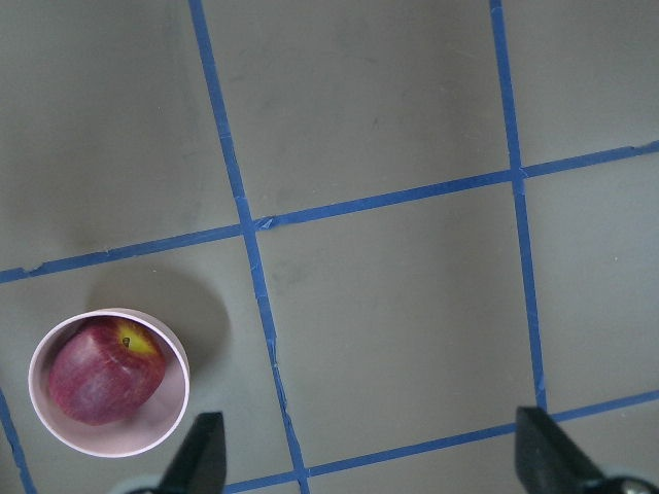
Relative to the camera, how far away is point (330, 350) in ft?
1.396

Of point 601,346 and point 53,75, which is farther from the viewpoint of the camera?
point 601,346

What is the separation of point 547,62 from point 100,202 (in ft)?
1.263

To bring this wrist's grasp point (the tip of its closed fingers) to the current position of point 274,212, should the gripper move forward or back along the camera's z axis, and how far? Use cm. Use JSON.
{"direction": "forward", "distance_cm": 24.0}

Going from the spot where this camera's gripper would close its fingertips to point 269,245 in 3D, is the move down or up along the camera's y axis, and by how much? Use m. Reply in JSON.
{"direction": "up", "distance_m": 0.061}

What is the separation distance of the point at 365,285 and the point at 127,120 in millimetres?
237

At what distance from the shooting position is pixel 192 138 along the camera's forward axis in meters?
0.385

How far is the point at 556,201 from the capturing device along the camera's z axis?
416 millimetres

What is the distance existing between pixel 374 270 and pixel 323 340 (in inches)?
3.02

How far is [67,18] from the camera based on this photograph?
36.3cm

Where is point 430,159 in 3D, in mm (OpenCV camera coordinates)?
(84, -76, 402)

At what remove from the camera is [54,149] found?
0.379 meters

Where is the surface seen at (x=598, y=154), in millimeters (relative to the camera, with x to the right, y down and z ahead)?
(231, -81, 411)

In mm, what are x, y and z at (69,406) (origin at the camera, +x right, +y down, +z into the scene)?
(-188, 113, 343)

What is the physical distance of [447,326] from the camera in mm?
429

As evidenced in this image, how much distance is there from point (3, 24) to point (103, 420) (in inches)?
12.17

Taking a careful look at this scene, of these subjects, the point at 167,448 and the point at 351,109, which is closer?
the point at 351,109

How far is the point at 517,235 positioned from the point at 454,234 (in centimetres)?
5.6

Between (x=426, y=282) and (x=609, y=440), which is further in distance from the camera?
(x=609, y=440)

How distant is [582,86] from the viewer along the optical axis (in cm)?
40.0

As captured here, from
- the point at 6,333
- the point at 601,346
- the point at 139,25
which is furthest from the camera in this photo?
the point at 601,346

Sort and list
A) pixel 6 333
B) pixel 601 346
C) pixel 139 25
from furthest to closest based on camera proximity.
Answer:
1. pixel 601 346
2. pixel 6 333
3. pixel 139 25

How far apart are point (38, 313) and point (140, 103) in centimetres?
19.7

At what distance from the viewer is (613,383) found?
452 mm

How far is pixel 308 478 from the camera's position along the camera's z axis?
0.447 metres

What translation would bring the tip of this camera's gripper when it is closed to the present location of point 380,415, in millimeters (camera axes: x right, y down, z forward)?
(33, 96, 280)

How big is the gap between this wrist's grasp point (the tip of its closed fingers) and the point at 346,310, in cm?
25.9
